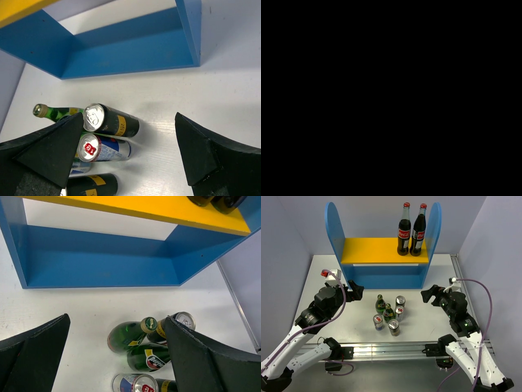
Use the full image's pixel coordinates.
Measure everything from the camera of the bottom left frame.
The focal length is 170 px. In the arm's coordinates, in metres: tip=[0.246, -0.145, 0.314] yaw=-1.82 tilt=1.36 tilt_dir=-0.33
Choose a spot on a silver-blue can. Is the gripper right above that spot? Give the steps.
Silver-blue can: pixel (135, 387)
Spot straight below the gripper: (73, 358)
Offset right in the picture ≈ 0.100 m
Offset up in the picture ≈ -0.056 m
Picture right, in the arm's axes = (cos(yaw), sin(yaw)) = (cos(-1.82), sin(-1.82)) = (-0.247, -0.969)
Picture up, in the arm's axes = (-sin(yaw), cos(yaw)) = (0.969, -0.247)
Move = offset right × picture right + offset up × picture up = 0.100 × (-0.247, -0.969) + (-0.056) × (0.969, -0.247) = (-0.079, -0.083) m
New position = tip + move = (0.246, -0.145) + (-0.079, -0.083) = (0.167, -0.228) m
Distance to move = √((-0.079)² + (-0.083)²) = 0.115 m
Lined up (within 0.02 m)? 0.115 ≥ 0.02, so no
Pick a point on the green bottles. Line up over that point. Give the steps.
Green bottles: pixel (126, 335)
Spot straight below the gripper: (73, 358)
Offset right in the picture ≈ 0.086 m
Offset up in the picture ≈ 0.038 m
Picture right, in the arm's axes = (cos(yaw), sin(yaw)) = (cos(-1.82), sin(-1.82)) = (-0.247, -0.969)
Picture up, in the arm's axes = (-sin(yaw), cos(yaw)) = (0.969, -0.247)
Move = offset right × picture right + offset up × picture up = 0.086 × (-0.247, -0.969) + 0.038 × (0.969, -0.247) = (0.016, -0.093) m
New position = tip + move = (0.246, -0.145) + (0.016, -0.093) = (0.262, -0.238) m
Distance to move = √(0.016² + (-0.093)²) = 0.094 m
Already lined up (within 0.02 m)? 0.094 ≥ 0.02, so no
